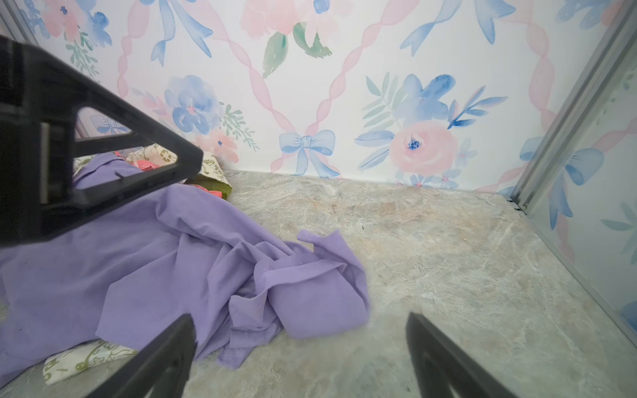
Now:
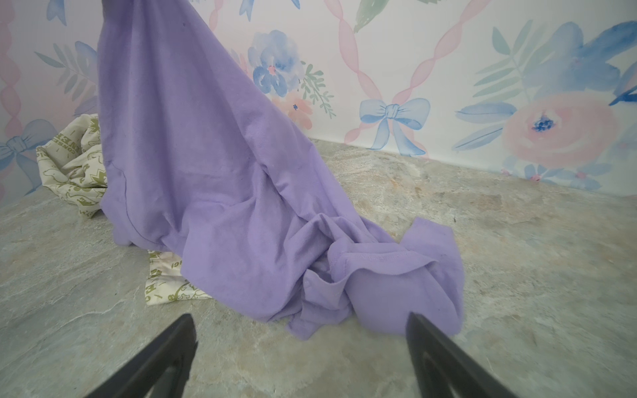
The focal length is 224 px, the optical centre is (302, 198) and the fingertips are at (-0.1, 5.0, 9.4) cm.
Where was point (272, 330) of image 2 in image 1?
[203, 369]
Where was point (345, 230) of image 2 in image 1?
[265, 252]
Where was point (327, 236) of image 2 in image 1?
[249, 261]
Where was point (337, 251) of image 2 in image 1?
[259, 272]
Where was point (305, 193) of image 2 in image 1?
[224, 228]
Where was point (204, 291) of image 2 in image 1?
[124, 346]
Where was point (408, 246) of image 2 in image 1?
[320, 255]
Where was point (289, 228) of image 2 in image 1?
[214, 263]
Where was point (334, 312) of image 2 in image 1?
[263, 332]
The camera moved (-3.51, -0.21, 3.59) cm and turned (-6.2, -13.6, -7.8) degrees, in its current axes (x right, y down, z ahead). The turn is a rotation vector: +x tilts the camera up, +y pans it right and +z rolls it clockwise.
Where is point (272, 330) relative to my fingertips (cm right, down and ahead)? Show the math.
In image 1: (203, 369)
Lens distortion: small
Without the rotation = (203, 369) rotated by (6.2, 13.6, 7.8) degrees = (249, 313)
Disparity in x = 249 - 272 = -23 px
Pixels from centre = 249 - 302 = -53 px
Depth = (focal length * move right - pixels from centre * move ahead) / disparity = (224 * (-3.51) - (-53) * 3.59) / (-23) = (-786.24 - (-190.27)) / (-23) = -595.97 / (-23) = 25.9 cm
Right of the camera ~ -3.3 cm
Down from the camera ~ 14.4 cm
From the fingertips = (right, down, depth) - fingertips = (-3.3, 14.4, 25.9) - (-0.1, 5.0, 9.4) = (-3.2, 9.4, 16.5) cm
Is that point where the fingertips would close? no
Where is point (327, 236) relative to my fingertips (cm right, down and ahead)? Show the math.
In image 1: (249, 261)
Lens distortion: small
Without the rotation = (249, 261) rotated by (6.2, 13.6, 7.8) degrees = (298, 230)
Disparity in x = 298 - 327 = -29 px
Pixels from centre = 298 - 302 = -4 px
Depth = (focal length * move right - pixels from centre * move ahead) / disparity = (224 * (-3.51) - (-4) * 3.59) / (-29) = (-786.24 - (-14.36)) / (-29) = -771.88 / (-29) = 26.6 cm
Right of the camera ~ 3.0 cm
Down from the camera ~ 4.2 cm
From the fingertips = (right, down, depth) - fingertips = (3.0, 4.2, 26.6) - (-0.1, 5.0, 9.4) = (3.1, -0.8, 17.2) cm
Is that point where the fingertips would close? no
